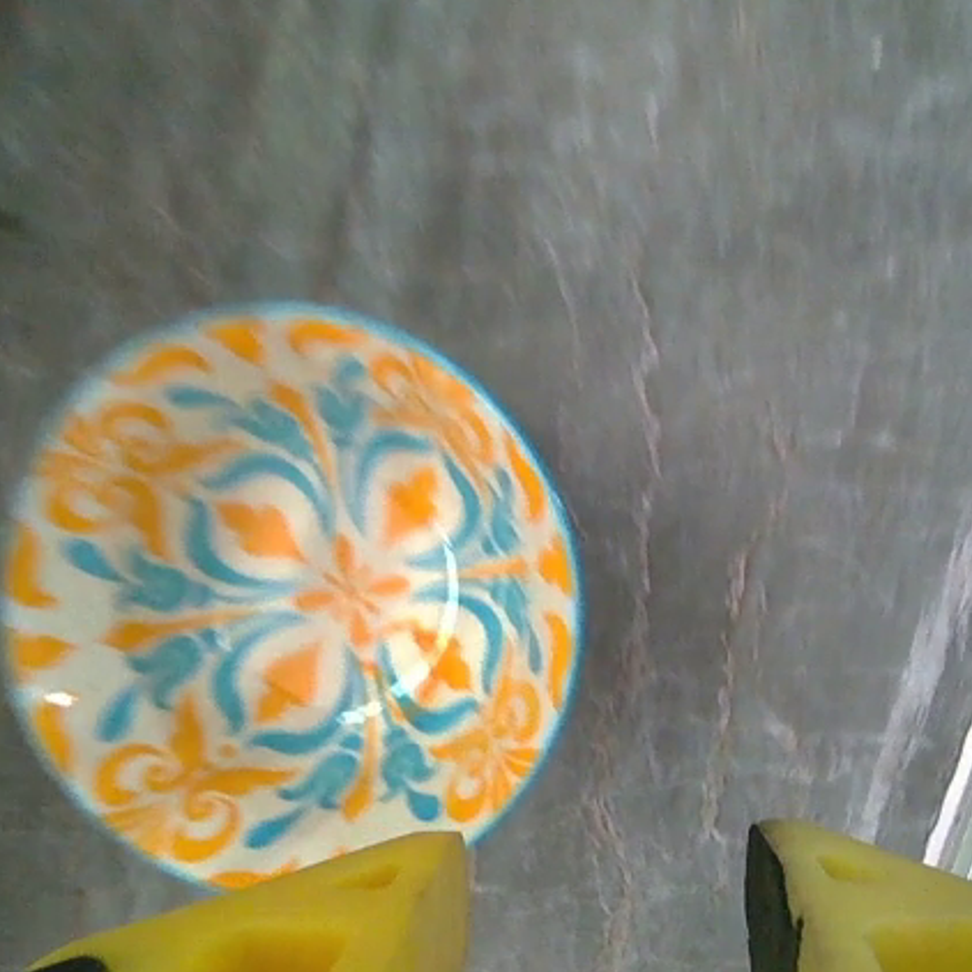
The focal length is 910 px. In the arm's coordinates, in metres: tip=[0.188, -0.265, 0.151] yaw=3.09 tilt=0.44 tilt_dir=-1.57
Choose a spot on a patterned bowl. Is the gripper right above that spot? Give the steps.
Patterned bowl: at (286, 588)
Where the gripper would land: (625, 661)
Gap right in the image: about -0.084 m
Gap up in the image: about 0.021 m
Image right, in the arm's axes = (cos(yaw), sin(yaw)) = (cos(3.09), sin(3.09)) = (-0.999, 0.052)
Image up, in the arm's axes = (-sin(yaw), cos(yaw)) = (-0.052, -0.999)
Move = gap right * image right + gap up * image up = -0.084 * (-0.999, 0.052) + 0.021 * (-0.052, -0.999) = (0.083, -0.025) m
Goal = tip + move = (0.188, -0.265) + (0.083, -0.025) = (0.271, -0.290) m
Length of the move = sqrt(0.083^2 + (-0.025)^2) = 0.087 m
Lined up (within 0.02 m)? 0.087 >= 0.02, so no
